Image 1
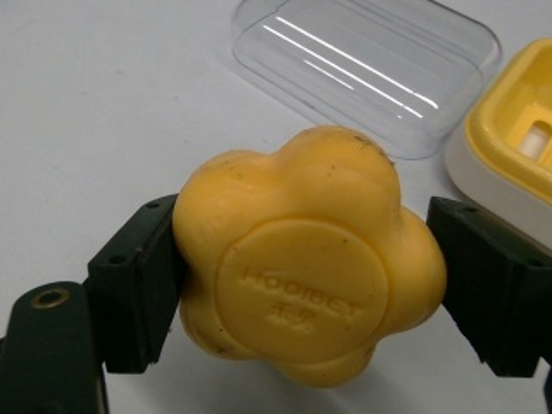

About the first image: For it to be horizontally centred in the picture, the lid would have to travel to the left.
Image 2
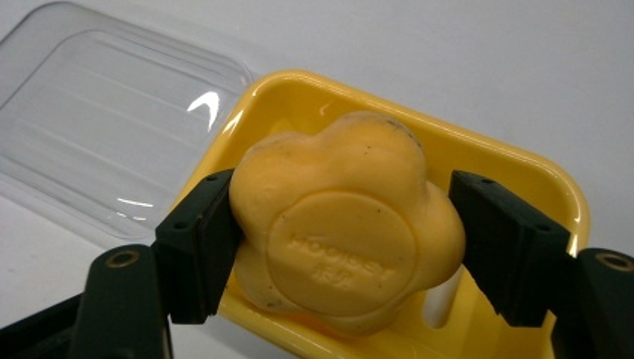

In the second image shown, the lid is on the left.
